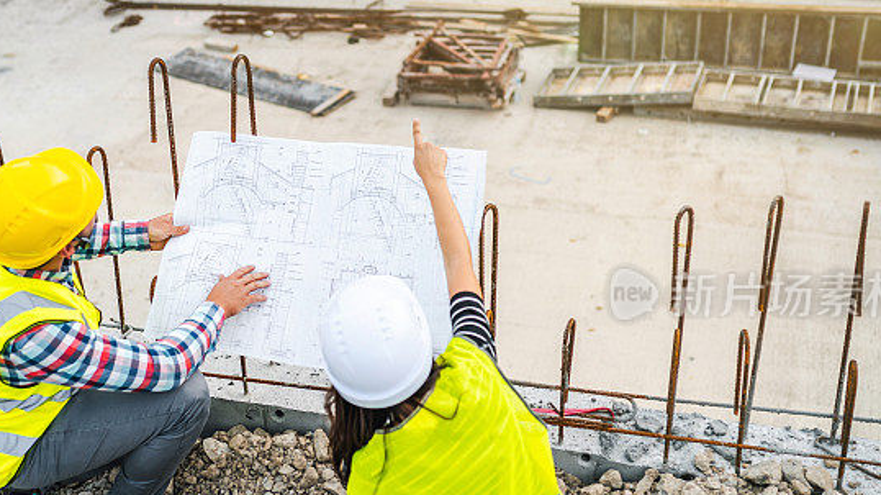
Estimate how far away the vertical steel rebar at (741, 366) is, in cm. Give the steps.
Endpoints: (746, 329), (739, 415)
True span ~ 30.0 cm
Apparent span = sqrt((746 - 739)**2 + (415 - 329)**2) = 86 px
Focal length ~ 1070 px
Depth = focal length * true span / apparent span = 1070 * 30.0 / 86 = 373.3 cm
